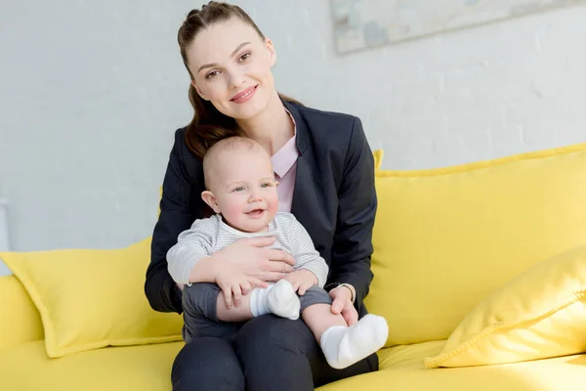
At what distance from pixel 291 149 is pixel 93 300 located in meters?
0.78

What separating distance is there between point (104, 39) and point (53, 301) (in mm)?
1899

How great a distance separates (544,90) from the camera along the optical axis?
2.69m

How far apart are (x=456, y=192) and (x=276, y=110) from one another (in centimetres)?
52

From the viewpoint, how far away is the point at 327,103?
307 centimetres

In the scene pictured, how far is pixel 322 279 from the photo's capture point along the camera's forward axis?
5.29 ft

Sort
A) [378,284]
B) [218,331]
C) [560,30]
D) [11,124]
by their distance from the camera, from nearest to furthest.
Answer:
1. [218,331]
2. [378,284]
3. [560,30]
4. [11,124]

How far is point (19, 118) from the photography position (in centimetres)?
390

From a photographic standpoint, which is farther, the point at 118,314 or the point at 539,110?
the point at 539,110

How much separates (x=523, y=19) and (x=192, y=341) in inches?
75.7

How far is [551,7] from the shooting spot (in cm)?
263

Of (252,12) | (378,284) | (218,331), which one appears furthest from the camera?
(252,12)

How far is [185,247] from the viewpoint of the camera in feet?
5.16

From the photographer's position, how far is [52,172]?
3.84 m

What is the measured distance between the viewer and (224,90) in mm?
1682

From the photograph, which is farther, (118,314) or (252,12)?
(252,12)

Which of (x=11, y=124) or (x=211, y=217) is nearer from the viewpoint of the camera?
(x=211, y=217)

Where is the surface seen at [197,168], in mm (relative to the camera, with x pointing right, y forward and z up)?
(-240, 1784, 68)

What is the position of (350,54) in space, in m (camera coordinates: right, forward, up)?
(0.24, 3.01, 0.60)

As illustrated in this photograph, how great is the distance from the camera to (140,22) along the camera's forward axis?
351 centimetres

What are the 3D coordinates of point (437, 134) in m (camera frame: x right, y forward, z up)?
(0.58, 2.87, 0.25)

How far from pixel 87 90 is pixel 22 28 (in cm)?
56

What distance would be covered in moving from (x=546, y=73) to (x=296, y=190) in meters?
1.40
